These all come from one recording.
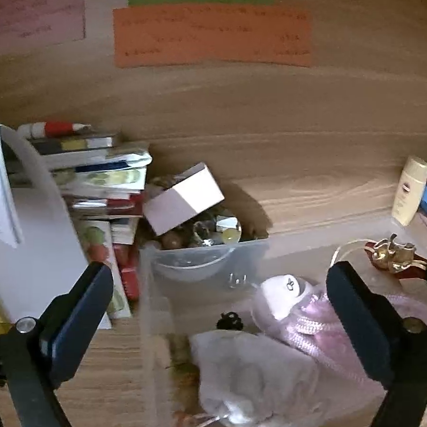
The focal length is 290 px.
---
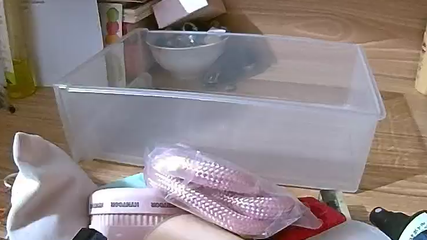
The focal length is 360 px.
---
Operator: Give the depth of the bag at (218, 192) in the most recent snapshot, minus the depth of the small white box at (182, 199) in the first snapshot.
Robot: -0.090 m
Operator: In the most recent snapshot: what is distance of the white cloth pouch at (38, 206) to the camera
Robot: 0.165 m
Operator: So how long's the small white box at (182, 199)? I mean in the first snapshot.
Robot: 0.072 m
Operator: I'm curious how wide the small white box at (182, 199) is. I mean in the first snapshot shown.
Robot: 0.035 m
